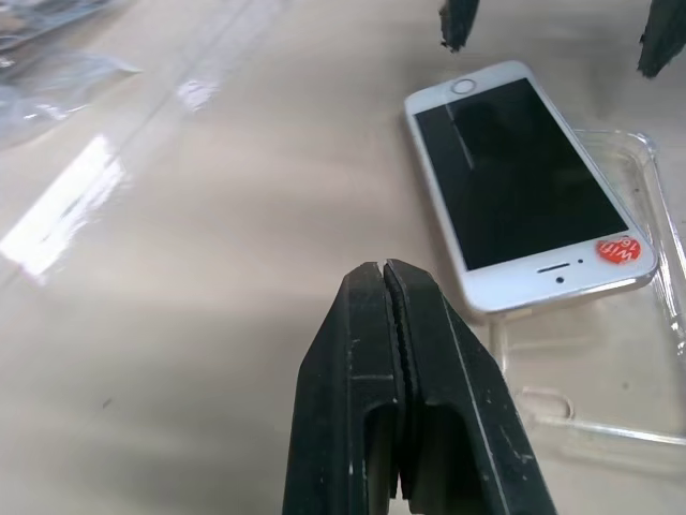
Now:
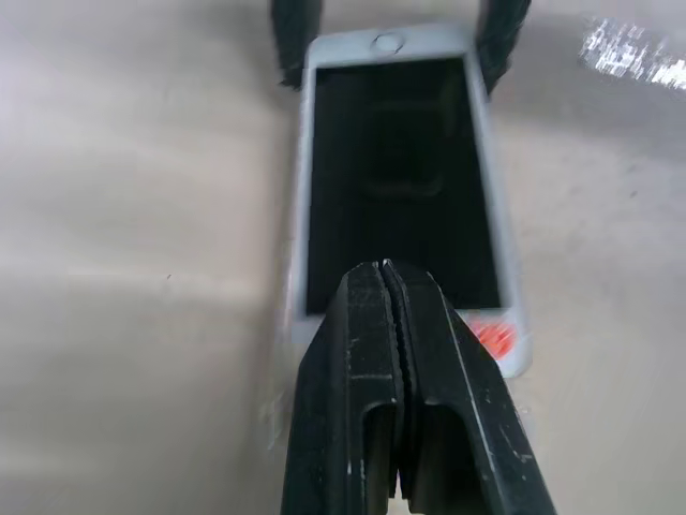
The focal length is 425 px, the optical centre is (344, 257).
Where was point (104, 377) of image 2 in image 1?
hidden
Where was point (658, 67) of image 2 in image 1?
out of view
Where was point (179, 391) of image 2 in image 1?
hidden
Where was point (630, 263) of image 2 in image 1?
out of view
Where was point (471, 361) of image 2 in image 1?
on the gripper
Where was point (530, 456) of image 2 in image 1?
on the gripper
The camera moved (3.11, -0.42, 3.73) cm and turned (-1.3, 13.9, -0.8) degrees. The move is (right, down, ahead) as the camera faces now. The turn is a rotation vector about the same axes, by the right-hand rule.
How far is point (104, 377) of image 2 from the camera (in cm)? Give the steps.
Match in image 1: hidden, so can't triangulate
Depth ≈ 11.0 cm
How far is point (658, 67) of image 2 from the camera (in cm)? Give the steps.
Match in image 1: out of view, so can't triangulate
Depth ≈ 17.6 cm
